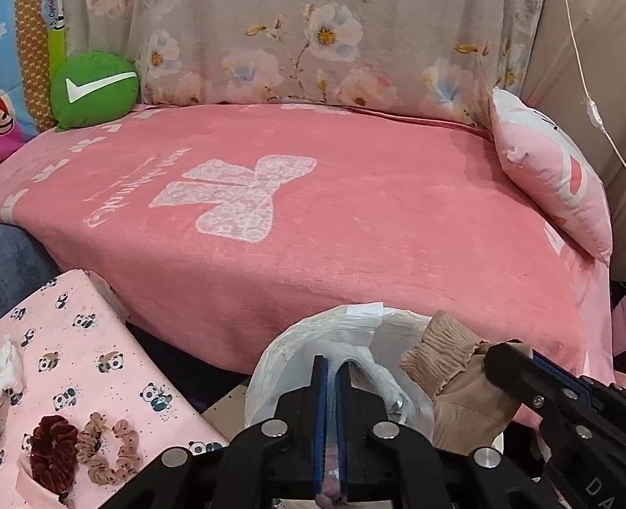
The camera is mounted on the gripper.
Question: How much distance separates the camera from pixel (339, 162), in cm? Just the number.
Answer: 59.0

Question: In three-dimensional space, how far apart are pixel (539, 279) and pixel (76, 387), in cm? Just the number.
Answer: 60.2

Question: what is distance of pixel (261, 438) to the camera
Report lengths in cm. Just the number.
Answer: 7.4

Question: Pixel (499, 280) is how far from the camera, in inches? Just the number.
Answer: 14.6

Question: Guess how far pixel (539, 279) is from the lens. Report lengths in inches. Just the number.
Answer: 14.8

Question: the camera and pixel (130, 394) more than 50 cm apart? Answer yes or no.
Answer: no

